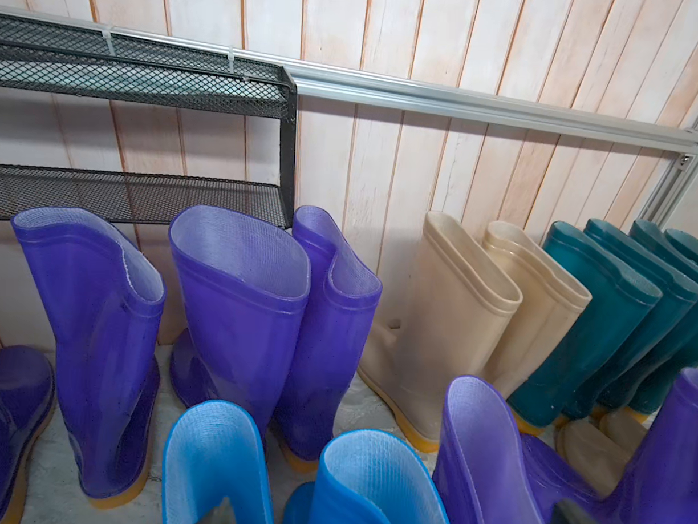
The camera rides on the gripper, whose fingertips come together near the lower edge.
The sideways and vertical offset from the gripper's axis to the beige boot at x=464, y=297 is 0.073 m to the right and 0.084 m down.
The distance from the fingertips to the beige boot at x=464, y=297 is 0.302 m.
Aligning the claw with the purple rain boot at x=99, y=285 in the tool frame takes 0.254 m to the left and 0.052 m down.
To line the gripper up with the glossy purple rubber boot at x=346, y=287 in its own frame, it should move 0.037 m to the left and 0.046 m down.
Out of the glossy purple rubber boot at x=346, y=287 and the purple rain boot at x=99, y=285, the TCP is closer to the glossy purple rubber boot.
